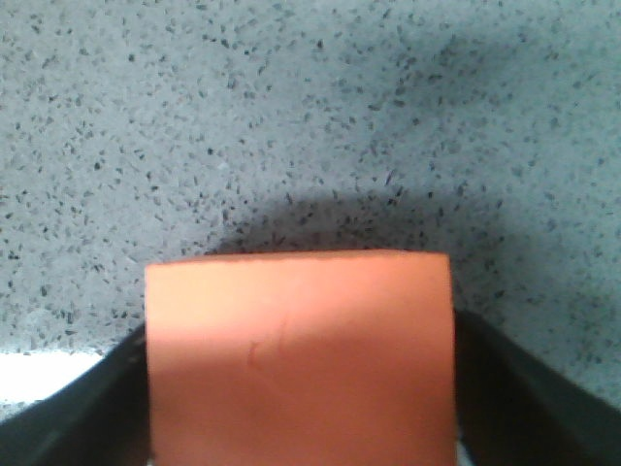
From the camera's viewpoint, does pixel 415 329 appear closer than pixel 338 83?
Yes

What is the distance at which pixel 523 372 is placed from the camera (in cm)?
8.6

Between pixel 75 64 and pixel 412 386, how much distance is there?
0.14 metres

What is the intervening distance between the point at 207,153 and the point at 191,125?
0.034 feet

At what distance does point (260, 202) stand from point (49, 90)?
0.250 feet

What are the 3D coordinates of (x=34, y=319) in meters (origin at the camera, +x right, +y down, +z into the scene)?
(-0.085, 0.031, 0.150)

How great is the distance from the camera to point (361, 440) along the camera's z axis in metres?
0.09

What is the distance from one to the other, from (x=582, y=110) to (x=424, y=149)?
55mm

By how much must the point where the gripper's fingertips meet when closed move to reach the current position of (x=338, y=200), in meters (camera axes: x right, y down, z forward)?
(0.007, -0.039, 0.040)

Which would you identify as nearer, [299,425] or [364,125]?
[299,425]

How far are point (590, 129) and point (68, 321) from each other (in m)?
0.18

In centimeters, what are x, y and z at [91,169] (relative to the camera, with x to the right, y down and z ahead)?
(-6.9, -1.7, 15.3)

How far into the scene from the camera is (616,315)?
0.521ft

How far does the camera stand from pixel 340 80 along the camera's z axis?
0.16 metres

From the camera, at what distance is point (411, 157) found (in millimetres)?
158

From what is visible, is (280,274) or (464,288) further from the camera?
(464,288)

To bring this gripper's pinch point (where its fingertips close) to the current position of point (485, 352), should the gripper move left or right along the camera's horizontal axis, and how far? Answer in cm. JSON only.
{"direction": "right", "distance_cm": 3.4}

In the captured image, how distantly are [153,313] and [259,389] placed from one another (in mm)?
25

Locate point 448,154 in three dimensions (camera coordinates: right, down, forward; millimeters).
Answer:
(47, -22, 159)

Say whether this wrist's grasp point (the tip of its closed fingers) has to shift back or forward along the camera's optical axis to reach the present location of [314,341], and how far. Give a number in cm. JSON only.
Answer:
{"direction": "back", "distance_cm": 2.3}

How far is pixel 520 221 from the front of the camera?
0.16 metres

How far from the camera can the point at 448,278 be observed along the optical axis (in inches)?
3.79

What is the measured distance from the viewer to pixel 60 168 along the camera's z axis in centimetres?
15.3

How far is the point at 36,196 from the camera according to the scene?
0.15m

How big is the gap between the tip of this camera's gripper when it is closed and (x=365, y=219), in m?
0.05
